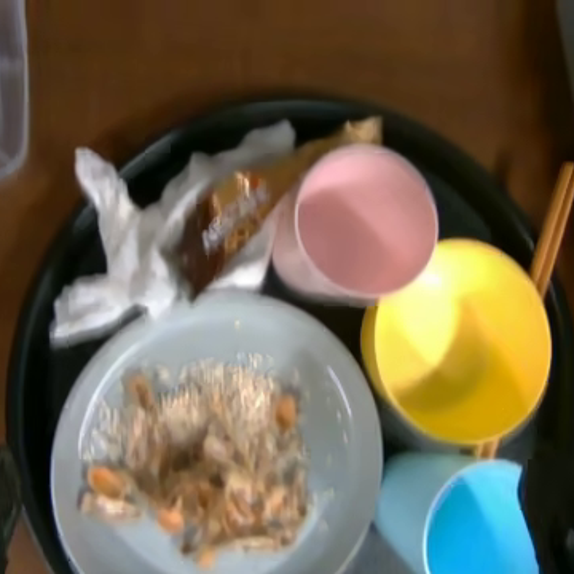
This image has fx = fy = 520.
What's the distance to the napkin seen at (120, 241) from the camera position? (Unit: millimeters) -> About 273 millimetres.
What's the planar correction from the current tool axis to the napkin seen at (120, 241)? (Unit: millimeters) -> Left: 81 millimetres; down: 26 millimetres.
